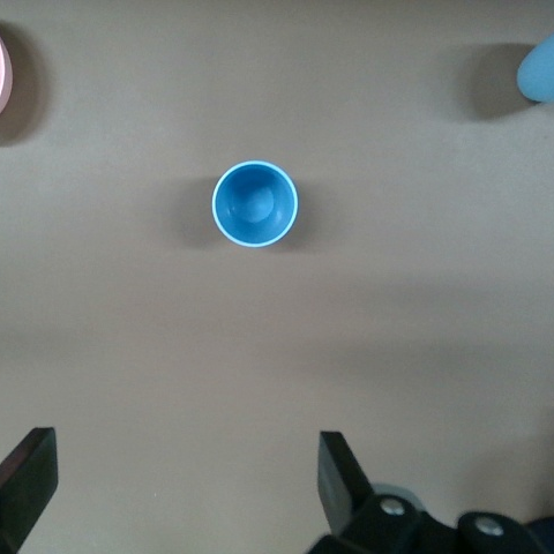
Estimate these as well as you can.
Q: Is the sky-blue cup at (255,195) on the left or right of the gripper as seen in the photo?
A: right
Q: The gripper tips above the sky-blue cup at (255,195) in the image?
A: no
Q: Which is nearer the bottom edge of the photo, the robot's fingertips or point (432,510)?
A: point (432,510)
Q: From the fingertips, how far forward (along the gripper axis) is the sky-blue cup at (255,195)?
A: 36.3 centimetres
